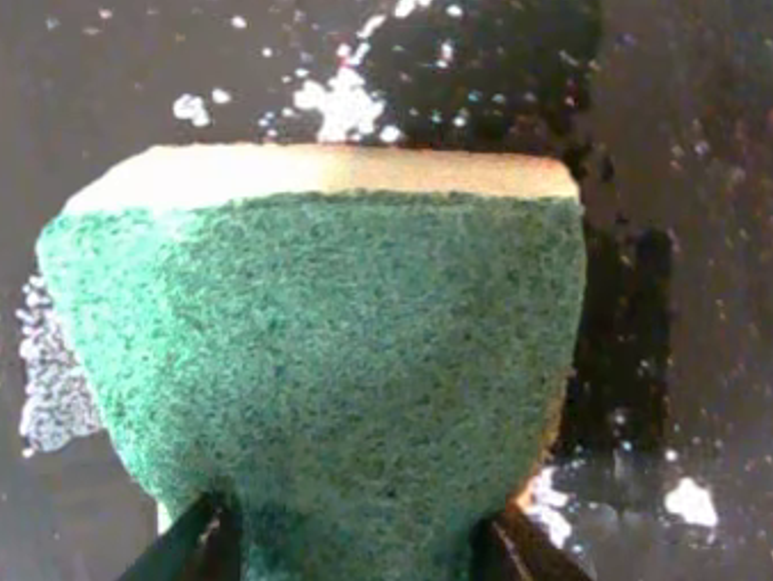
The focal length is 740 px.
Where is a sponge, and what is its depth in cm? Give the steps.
Location: (312, 380)
Endpoints: (97, 410), (561, 410)
Size in pixels = 561 - 97 = 464 px
Real size ≈ 5.3 cm
Depth = focal length × real size / size in pixels = 740 × 5.3 / 464 = 8.5 cm
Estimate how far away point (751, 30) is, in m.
0.09
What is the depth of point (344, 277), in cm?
7.7
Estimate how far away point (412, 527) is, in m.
0.09
